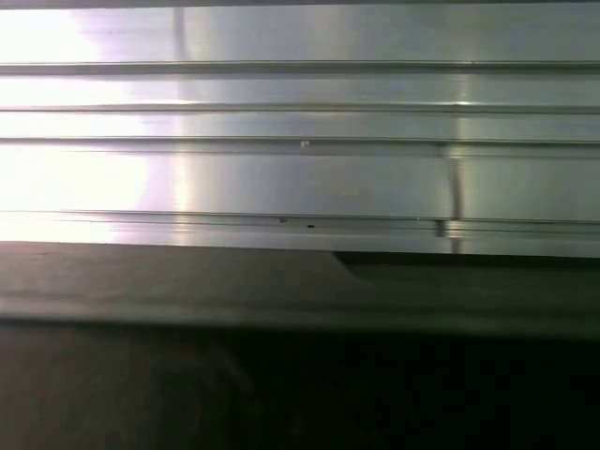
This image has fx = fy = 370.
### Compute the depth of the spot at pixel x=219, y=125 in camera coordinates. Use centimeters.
19.7 cm or so.

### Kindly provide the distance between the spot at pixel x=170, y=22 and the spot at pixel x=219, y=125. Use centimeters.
Roughly 6.1 cm.

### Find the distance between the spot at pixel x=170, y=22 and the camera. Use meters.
Estimated at 0.197 m.

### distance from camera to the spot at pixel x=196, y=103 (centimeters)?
Maybe 19.7 cm.

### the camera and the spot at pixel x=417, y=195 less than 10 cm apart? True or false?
false

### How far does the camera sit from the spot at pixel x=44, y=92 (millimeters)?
Looks like 201 mm.

